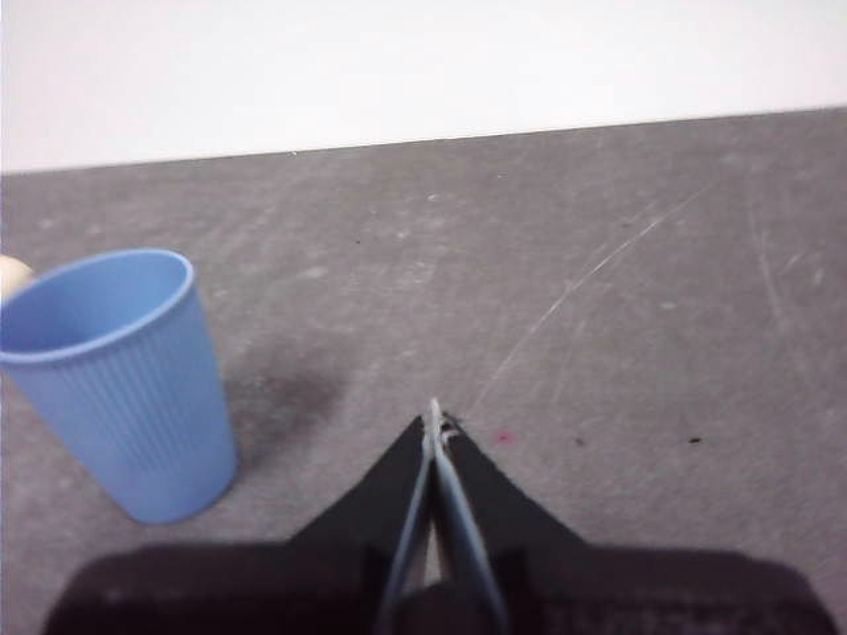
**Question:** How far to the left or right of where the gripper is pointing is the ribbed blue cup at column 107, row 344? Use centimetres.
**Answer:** 11.7 cm left, more or less.

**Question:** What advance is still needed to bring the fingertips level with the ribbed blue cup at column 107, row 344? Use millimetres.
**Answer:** About 83 mm along the axis.

